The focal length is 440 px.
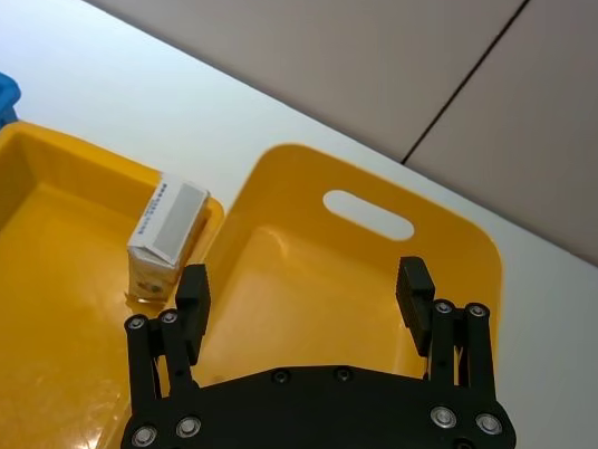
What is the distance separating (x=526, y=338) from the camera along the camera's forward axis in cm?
43.2

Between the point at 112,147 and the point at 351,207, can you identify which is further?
the point at 351,207

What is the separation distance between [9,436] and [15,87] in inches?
9.93

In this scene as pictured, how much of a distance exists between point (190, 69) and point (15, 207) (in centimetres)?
22.6

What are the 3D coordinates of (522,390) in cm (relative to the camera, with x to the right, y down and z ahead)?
(20.6, 15.3, 40.5)

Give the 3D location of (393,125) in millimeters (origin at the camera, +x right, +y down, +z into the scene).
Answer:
(96, -101, 454)

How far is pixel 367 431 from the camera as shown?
0.346 ft

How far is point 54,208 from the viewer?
36.3cm

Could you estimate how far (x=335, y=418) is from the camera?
4.30 inches

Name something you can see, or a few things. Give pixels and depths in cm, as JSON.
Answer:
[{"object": "yellow handled basket", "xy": [451, 241], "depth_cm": 33.8}]

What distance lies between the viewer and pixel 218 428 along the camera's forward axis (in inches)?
4.24

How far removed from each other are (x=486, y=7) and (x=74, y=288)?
379mm

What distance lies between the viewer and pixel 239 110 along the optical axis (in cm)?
46.6

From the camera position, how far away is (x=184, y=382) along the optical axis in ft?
0.44

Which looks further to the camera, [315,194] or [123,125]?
[123,125]

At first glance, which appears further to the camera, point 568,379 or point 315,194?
point 568,379

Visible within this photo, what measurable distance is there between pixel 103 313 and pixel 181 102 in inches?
9.01

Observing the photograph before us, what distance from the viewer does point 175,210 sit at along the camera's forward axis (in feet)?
0.92
